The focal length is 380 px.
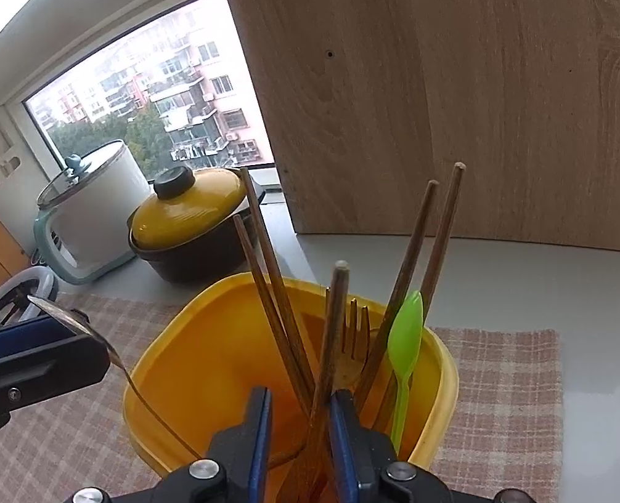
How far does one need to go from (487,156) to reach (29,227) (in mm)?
850

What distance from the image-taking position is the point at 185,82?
522 mm

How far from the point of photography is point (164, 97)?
0.552 m

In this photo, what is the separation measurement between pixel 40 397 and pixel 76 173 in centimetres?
49.7

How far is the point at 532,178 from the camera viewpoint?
323mm

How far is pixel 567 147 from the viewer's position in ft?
0.952

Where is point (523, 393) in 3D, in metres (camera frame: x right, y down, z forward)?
(0.166, 0.103, 0.242)

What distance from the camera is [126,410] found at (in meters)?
0.159

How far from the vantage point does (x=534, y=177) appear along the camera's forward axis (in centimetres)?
32.3

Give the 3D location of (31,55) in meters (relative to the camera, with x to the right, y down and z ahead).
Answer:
(-0.465, -0.360, 0.454)

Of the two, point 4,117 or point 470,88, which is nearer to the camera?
point 470,88

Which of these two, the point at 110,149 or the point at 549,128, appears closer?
the point at 549,128

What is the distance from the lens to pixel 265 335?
8.85 inches

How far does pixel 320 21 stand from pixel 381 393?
0.317 metres

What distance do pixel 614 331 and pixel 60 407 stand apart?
0.589 meters

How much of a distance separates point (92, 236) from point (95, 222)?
0.023 m

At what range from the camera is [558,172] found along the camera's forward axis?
0.308 metres

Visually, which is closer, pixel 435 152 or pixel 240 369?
pixel 240 369

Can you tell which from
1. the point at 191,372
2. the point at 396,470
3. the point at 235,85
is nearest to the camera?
the point at 396,470

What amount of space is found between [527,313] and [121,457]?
1.308 ft

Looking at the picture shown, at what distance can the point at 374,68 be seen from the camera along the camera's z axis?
321mm

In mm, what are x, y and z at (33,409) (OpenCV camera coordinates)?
(-351, 188, 353)

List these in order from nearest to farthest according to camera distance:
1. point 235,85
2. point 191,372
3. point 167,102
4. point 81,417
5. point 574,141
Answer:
point 191,372
point 574,141
point 81,417
point 235,85
point 167,102
